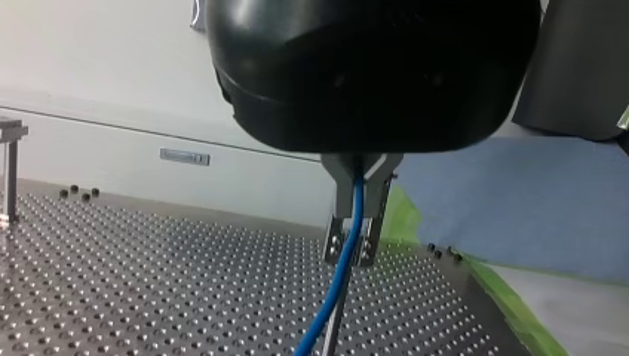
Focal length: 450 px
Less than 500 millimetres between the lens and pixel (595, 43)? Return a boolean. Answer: False
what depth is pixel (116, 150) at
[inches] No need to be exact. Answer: Estimated at 43 inches.
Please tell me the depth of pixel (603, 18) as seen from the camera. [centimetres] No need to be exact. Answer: 104 centimetres from the camera.
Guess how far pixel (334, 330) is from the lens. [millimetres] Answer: Estimated at 284 millimetres.
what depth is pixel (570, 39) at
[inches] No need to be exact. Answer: 43 inches or so.
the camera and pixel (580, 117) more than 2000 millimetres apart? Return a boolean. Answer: False
